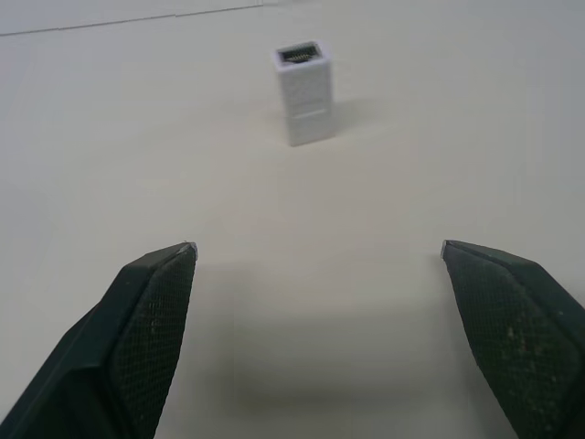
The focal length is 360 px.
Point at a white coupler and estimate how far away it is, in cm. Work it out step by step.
Pixel: (303, 81)
Endpoints: (300, 44), (316, 140)
Apparent size = sqrt((316 - 300)**2 + (140 - 44)**2) = 97 px
Physical size ~ 3.5 cm
Depth = focal length * physical size / apparent size = 360 * 3.5 / 97 = 13.0 cm
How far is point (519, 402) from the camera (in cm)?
6.6
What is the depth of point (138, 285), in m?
0.068
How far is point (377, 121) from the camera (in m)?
0.147
